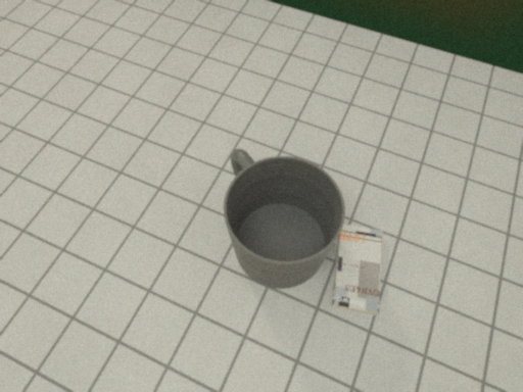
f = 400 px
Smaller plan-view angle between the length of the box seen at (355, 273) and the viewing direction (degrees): 11
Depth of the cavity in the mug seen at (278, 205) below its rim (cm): 6
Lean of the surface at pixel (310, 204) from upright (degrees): 3
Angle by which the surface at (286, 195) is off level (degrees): 87
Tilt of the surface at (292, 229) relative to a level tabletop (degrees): 0
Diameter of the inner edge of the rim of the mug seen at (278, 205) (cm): 7
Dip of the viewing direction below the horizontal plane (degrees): 61
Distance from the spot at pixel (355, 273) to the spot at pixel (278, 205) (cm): 8
